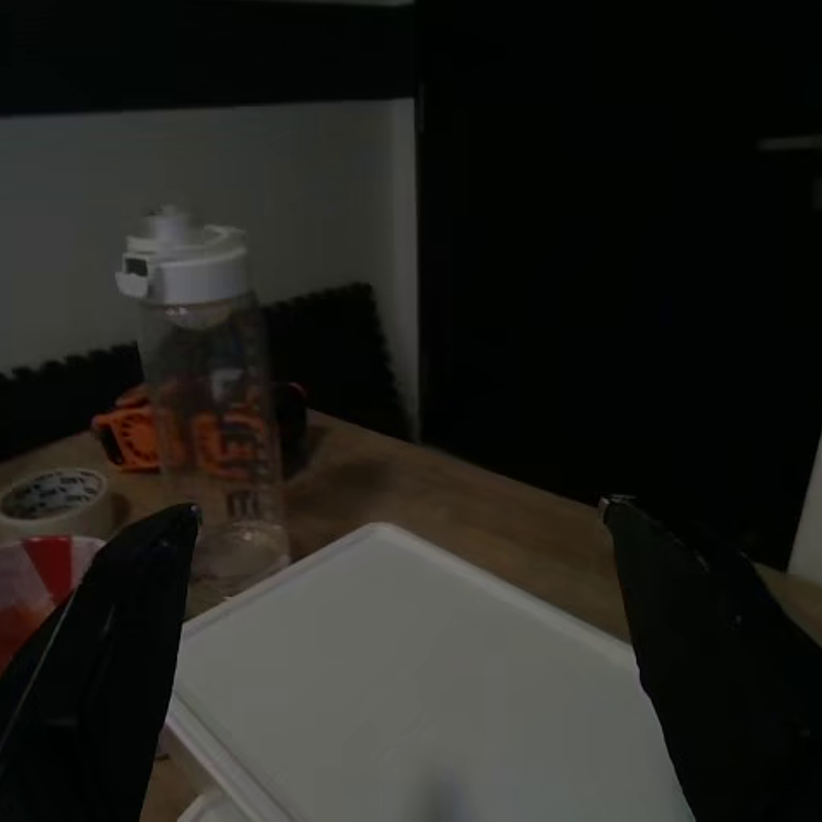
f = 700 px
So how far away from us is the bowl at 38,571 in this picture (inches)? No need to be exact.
17
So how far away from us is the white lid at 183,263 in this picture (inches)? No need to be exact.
15
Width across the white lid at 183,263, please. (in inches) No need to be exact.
3
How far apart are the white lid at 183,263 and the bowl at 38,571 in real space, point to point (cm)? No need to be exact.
22
